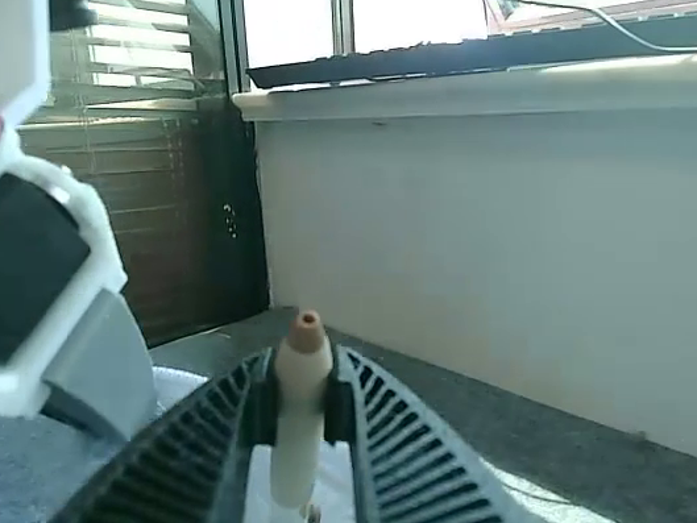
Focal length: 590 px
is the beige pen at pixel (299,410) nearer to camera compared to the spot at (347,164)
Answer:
yes
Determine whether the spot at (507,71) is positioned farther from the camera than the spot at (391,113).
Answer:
no
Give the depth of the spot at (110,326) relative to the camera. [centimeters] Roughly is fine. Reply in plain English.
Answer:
It's roughly 14 centimetres from the lens.
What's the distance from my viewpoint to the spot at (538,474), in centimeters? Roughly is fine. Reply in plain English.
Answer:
About 43 centimetres from the camera.
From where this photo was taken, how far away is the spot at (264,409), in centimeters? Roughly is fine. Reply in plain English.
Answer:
Roughly 12 centimetres from the viewpoint.
